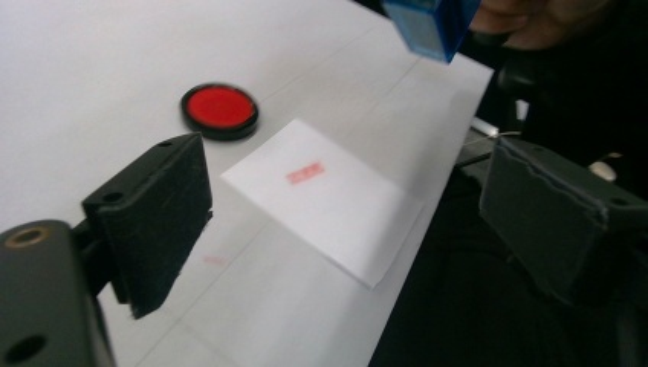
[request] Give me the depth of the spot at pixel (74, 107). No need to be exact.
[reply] Looks like 27 centimeters.
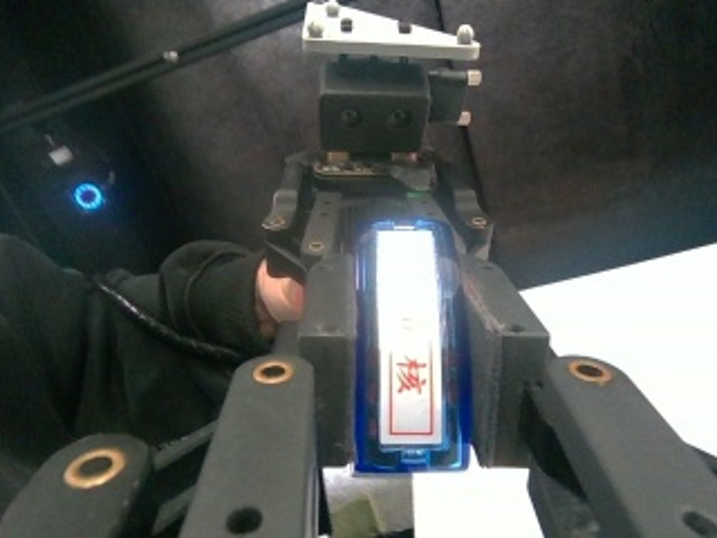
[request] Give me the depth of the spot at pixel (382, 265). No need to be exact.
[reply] Looks like 9 centimeters.
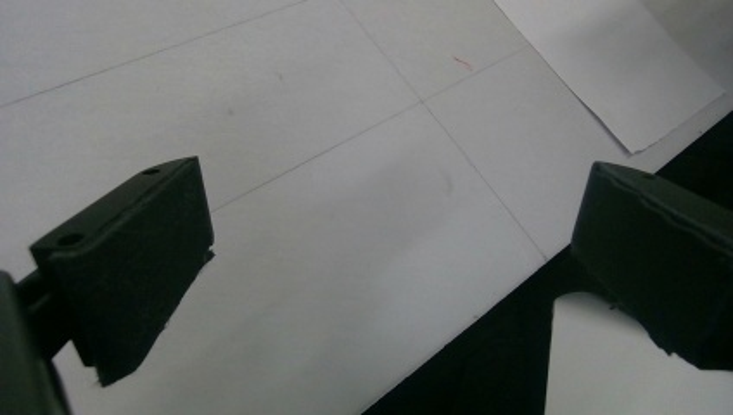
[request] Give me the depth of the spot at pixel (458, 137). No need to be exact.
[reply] Looks like 21 centimeters.
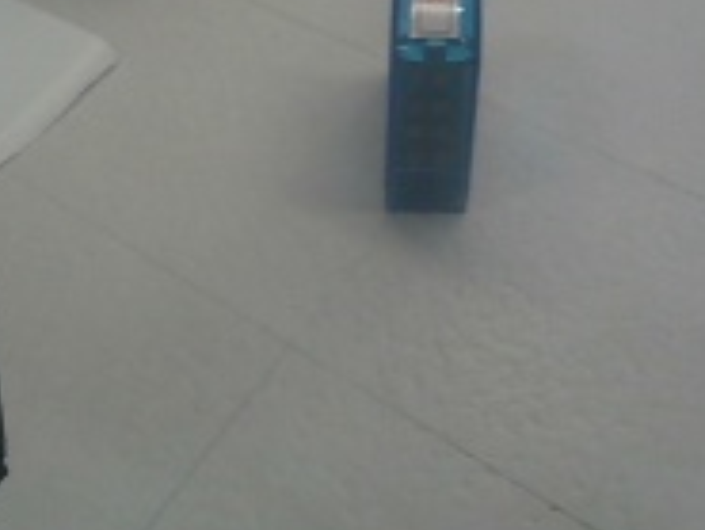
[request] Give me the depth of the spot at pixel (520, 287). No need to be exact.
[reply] Looks like 20 centimeters.
